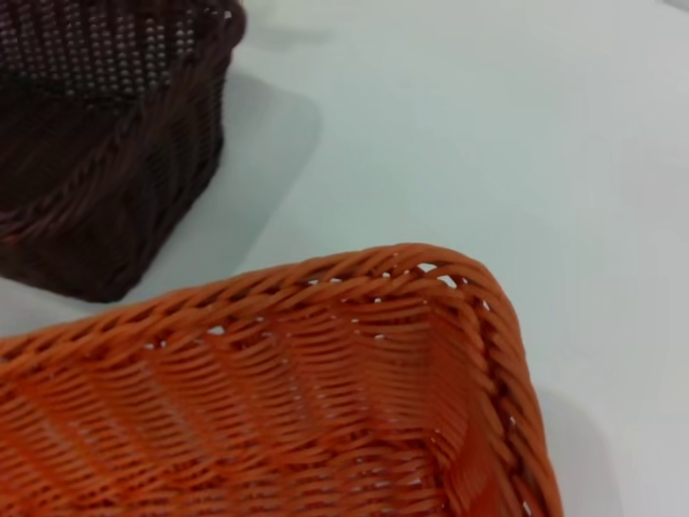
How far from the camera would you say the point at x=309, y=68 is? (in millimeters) 482 millimeters.
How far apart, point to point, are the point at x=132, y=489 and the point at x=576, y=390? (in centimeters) 21.4 centimeters.
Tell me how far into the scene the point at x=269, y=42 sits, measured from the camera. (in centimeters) 50.5 centimeters.
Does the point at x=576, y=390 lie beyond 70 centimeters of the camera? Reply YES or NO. NO.
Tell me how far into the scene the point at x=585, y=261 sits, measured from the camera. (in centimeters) 36.2 centimeters.
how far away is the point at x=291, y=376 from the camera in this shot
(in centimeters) 27.0 centimeters.
